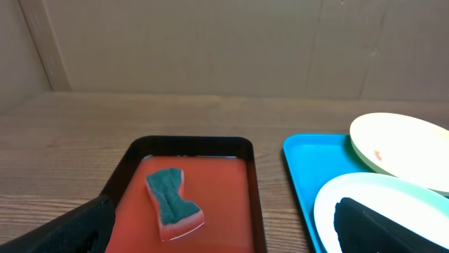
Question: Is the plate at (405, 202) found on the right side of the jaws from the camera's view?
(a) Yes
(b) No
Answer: a

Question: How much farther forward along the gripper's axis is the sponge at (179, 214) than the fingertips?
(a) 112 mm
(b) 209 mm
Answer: a

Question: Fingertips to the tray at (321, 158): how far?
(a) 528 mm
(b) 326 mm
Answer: b

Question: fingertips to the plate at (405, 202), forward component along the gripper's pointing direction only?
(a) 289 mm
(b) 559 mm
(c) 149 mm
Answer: c

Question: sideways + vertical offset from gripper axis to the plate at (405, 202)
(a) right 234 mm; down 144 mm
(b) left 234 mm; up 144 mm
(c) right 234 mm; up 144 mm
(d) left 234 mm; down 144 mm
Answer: a

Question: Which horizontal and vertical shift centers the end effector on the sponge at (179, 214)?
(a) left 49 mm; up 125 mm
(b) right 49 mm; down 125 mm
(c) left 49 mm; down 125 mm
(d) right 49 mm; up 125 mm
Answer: c

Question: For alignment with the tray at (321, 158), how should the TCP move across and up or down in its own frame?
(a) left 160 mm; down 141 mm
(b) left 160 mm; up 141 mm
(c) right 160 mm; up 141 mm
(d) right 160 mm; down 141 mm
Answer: d

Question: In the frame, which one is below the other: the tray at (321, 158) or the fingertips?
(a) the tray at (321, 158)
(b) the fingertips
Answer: b

